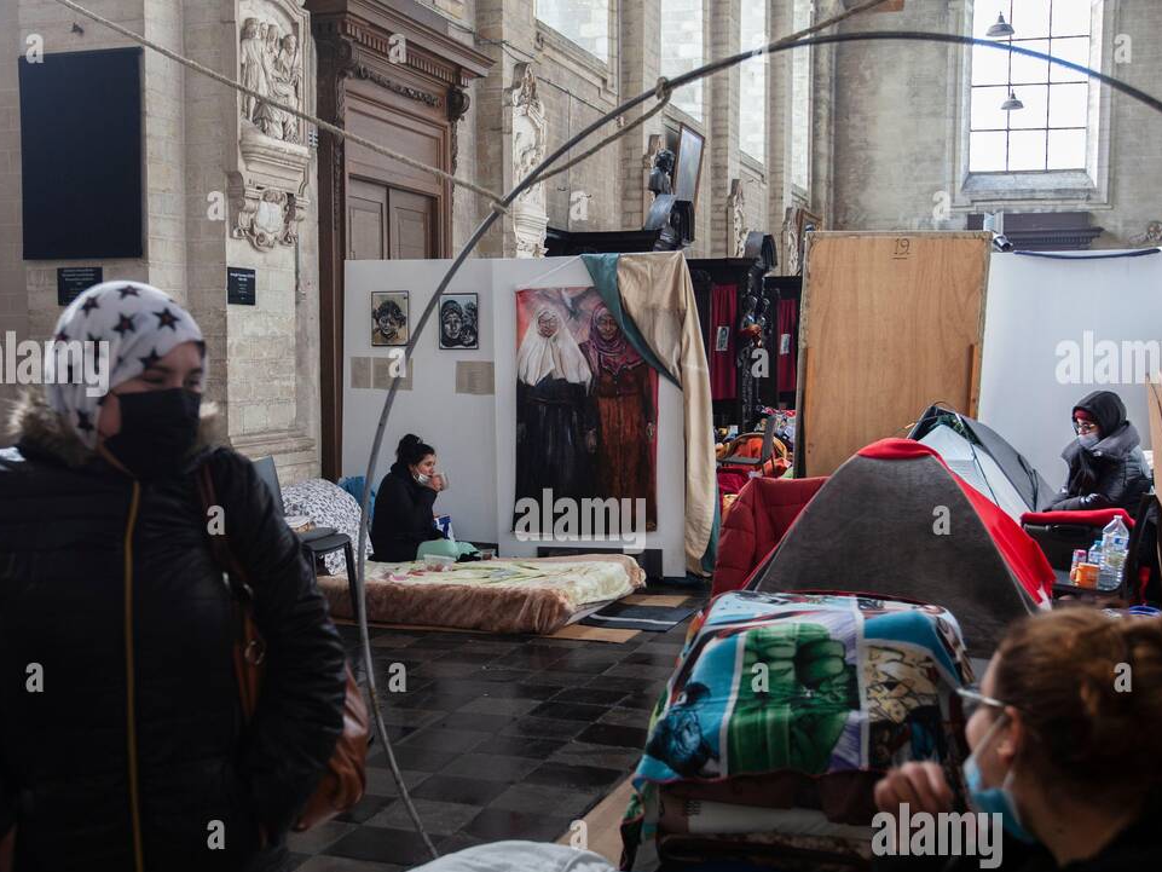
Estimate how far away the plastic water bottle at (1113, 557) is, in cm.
573.8
